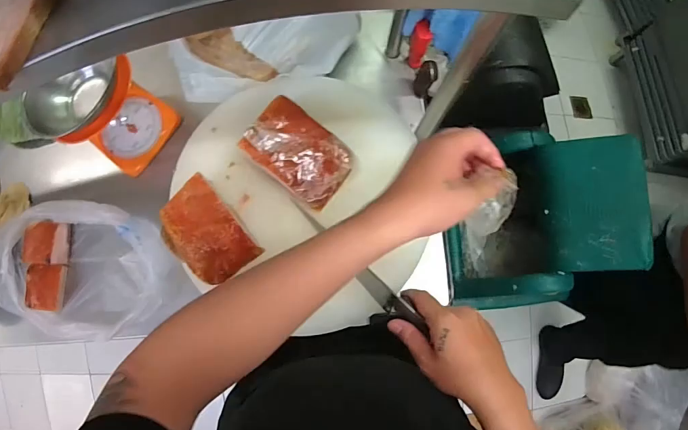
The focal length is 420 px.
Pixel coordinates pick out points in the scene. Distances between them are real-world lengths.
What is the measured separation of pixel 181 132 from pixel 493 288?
2.061 ft

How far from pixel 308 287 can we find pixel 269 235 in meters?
0.223

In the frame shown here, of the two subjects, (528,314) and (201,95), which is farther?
(528,314)

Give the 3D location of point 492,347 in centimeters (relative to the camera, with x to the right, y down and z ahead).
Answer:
(15.8, 13.4, 40.4)

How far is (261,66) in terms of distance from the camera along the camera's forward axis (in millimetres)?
554

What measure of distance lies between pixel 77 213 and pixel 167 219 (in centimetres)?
23.1

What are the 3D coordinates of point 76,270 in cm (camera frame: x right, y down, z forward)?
(-48.3, 8.3, 64.3)

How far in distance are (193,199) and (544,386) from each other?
4.786ft

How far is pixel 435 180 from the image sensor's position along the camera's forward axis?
0.365 meters

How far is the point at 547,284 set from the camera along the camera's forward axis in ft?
2.148

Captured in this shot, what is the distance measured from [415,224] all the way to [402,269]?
7.16 inches

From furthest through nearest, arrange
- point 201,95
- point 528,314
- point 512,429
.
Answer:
point 528,314 → point 201,95 → point 512,429

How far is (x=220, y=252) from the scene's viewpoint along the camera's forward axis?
510mm

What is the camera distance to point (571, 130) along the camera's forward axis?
1.581 m

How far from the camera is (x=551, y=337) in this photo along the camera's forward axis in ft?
4.362

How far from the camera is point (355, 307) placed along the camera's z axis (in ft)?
1.790

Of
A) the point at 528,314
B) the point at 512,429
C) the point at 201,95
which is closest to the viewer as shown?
the point at 512,429

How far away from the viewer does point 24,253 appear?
61.1cm

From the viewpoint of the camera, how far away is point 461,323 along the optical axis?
1.341 feet

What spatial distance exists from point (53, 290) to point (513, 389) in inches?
27.95

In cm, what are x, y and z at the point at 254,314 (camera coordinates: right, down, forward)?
(-7.6, 8.4, 34.2)
